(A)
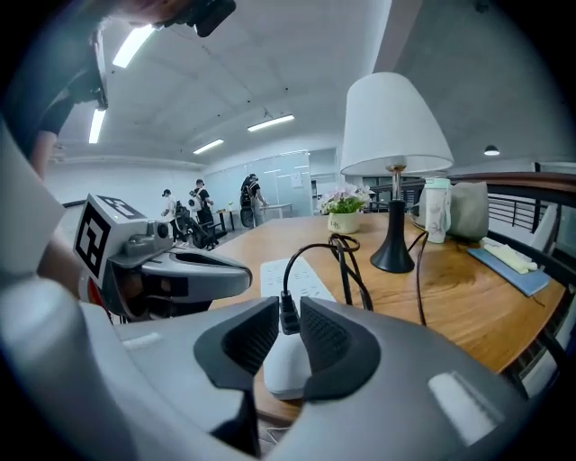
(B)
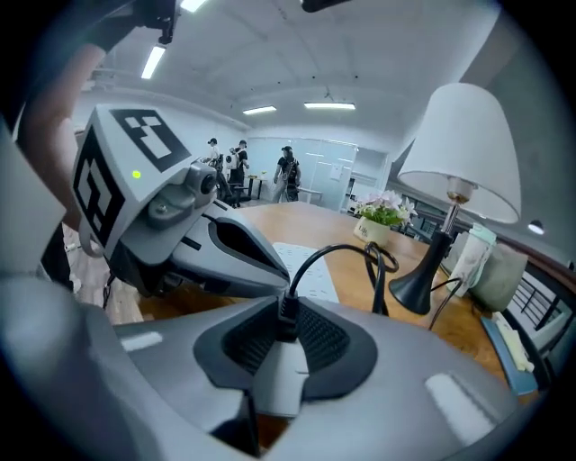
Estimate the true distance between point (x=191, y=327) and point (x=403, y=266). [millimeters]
About 461mm apart.
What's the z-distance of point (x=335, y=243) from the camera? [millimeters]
I'd estimate 378mm.
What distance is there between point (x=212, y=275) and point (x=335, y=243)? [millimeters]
Looks like 350mm.
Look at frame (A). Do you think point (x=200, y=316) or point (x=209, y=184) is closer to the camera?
That would be point (x=200, y=316).
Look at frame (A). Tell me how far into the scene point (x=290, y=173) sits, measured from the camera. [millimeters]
Around 4082mm.
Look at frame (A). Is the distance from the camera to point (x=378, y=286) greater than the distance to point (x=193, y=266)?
Yes.
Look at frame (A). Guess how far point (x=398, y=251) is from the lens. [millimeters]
Roughly 227mm.
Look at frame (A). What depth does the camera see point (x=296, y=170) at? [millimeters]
The camera is 4034mm from point (x=296, y=170).
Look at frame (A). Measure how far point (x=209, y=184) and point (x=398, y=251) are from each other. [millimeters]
roughly 5886mm
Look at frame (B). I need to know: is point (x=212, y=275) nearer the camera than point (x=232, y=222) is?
Yes.
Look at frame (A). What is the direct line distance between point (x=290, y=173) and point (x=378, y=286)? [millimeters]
My estimate is 4323mm.
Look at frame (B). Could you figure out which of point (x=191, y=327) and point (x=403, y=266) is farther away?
Looks like point (x=403, y=266).
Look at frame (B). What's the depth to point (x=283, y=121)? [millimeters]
The depth is 3945mm.
